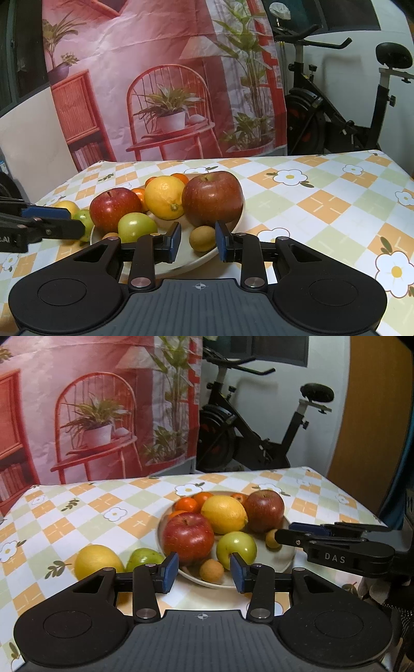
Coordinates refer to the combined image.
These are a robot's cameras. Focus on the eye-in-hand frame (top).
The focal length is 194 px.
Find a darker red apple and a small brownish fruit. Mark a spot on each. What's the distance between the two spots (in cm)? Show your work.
Darker red apple: at (213, 198), depth ≈ 18.4 cm
Small brownish fruit: at (202, 238), depth ≈ 17.2 cm
Difference across the image ≈ 3.8 cm
Depth difference = 18.4 - 17.2 = 1.2 cm
Straight-line distance = √(difference across the image² + depth difference²) = √(3.8² + 1.2²) = 4.0 cm
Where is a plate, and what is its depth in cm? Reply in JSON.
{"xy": [183, 252], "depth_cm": 19.1}
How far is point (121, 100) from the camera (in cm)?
77.8
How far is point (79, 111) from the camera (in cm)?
71.6
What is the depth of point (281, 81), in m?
0.992
